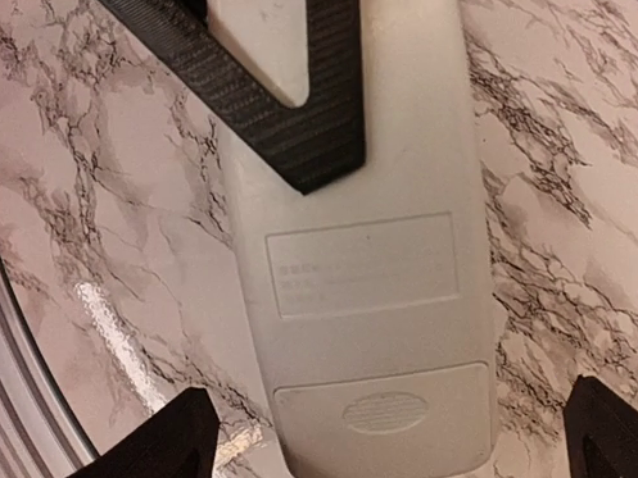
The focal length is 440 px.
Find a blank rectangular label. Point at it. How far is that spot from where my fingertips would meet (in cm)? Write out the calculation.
Where the fingertips would meet: at (392, 411), depth ≈ 9.4 cm
Blank rectangular label: at (385, 264), depth ≈ 8.8 cm
Forward = object depth - fingertip depth = 8.8 - 9.4 = -0.6 cm
Right of the fingertips ≈ -0.2 cm
Down from the fingertips ≈ -3.6 cm
Distance = √(forward² + right² + down²) = √((-0.6)² + (-0.2)² + (-3.6)²) = 3.7 cm
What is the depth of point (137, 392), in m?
0.230
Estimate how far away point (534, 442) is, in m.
0.257
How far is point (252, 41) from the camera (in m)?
0.079
